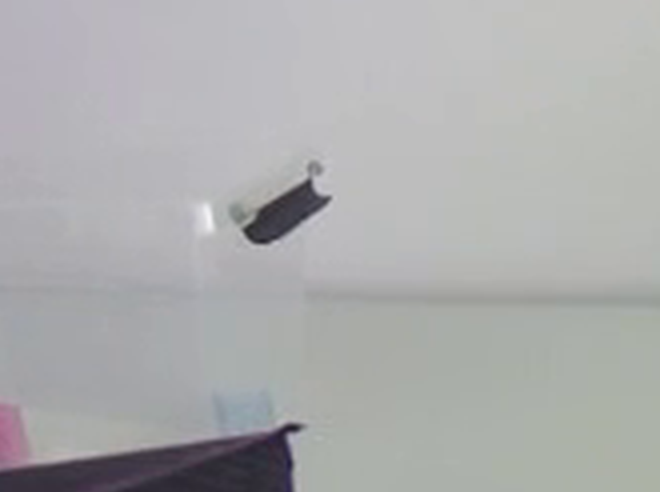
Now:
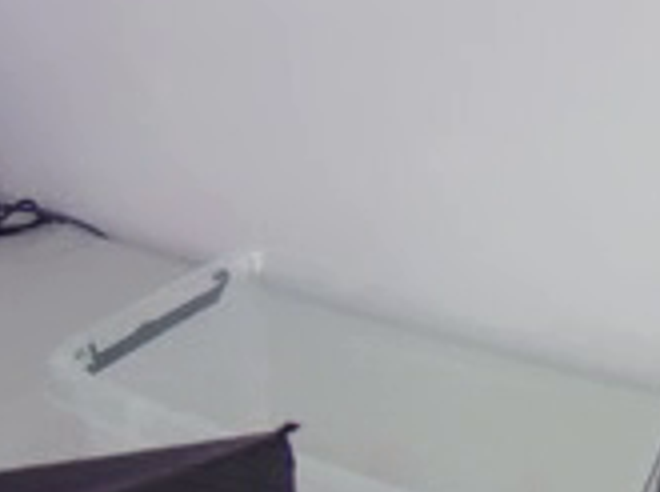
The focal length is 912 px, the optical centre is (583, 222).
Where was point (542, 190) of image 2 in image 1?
[230, 129]
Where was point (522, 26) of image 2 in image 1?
out of view
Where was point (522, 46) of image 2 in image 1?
[198, 4]
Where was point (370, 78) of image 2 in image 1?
[77, 62]
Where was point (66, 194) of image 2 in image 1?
out of view
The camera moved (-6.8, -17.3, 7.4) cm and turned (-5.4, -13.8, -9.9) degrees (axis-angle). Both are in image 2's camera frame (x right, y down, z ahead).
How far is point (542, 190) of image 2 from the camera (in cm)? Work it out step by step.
Same point in image 1: (230, 129)
Lens distortion: too large to triangulate
Estimated depth ~ 76.1 cm
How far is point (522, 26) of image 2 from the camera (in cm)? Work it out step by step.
Same point in image 1: out of view, so can't triangulate
Estimated depth ~ 72.6 cm
